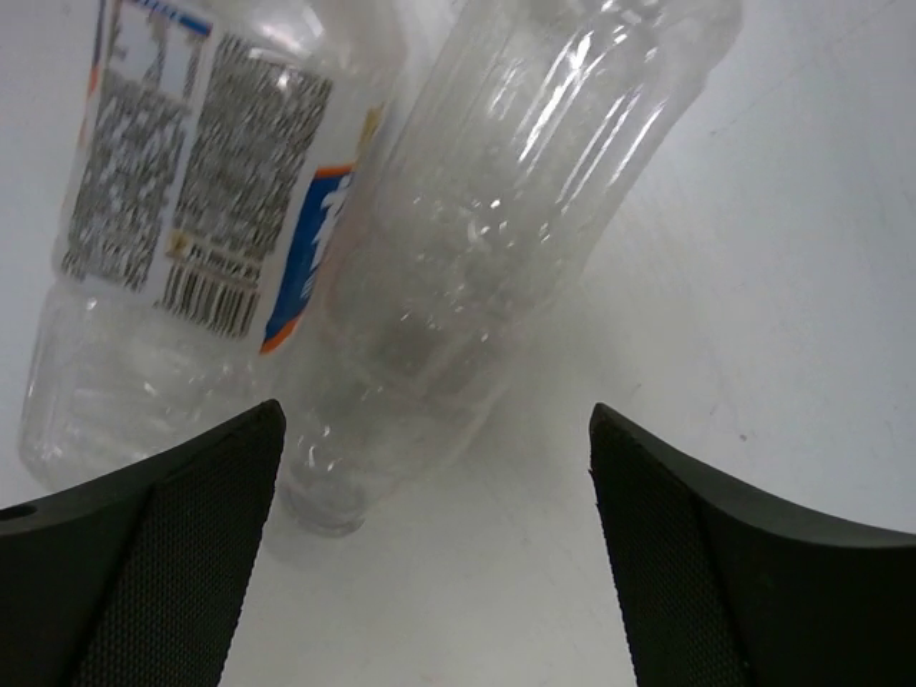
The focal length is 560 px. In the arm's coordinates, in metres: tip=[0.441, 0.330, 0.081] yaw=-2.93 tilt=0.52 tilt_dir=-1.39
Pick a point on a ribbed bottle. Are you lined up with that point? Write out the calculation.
Ribbed bottle: pixel (501, 215)
Spot straight below the gripper: (439, 335)
Gap right in the picture: about 0.021 m
Gap up in the picture: about 0.044 m
Picture right, in the arm's axes = (cos(yaw), sin(yaw)) = (cos(-2.93), sin(-2.93)) = (-0.978, -0.210)
Picture up, in the arm's axes = (-sin(yaw), cos(yaw)) = (0.210, -0.978)
Move = gap right * picture right + gap up * picture up = 0.021 * (-0.978, -0.210) + 0.044 * (0.210, -0.978) = (-0.011, -0.047) m
Goal = tip + move = (0.441, 0.330) + (-0.011, -0.047) = (0.430, 0.283) m
Length of the move = sqrt((-0.011)^2 + (-0.047)^2) = 0.048 m
Lined up (within 0.02 m)? 0.048 >= 0.02, so no
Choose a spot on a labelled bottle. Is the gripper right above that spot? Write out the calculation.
Labelled bottle: pixel (186, 215)
Spot straight below the gripper: (439, 335)
Gap right in the picture: about -0.057 m
Gap up in the picture: about 0.052 m
Picture right, in the arm's axes = (cos(yaw), sin(yaw)) = (cos(-2.93), sin(-2.93)) = (-0.978, -0.210)
Picture up, in the arm's axes = (-sin(yaw), cos(yaw)) = (0.210, -0.978)
Move = gap right * picture right + gap up * picture up = -0.057 * (-0.978, -0.210) + 0.052 * (0.210, -0.978) = (0.067, -0.039) m
Goal = tip + move = (0.441, 0.330) + (0.067, -0.039) = (0.508, 0.291) m
Length of the move = sqrt(0.067^2 + (-0.039)^2) = 0.078 m
Lined up (within 0.02 m)? 0.078 >= 0.02, so no
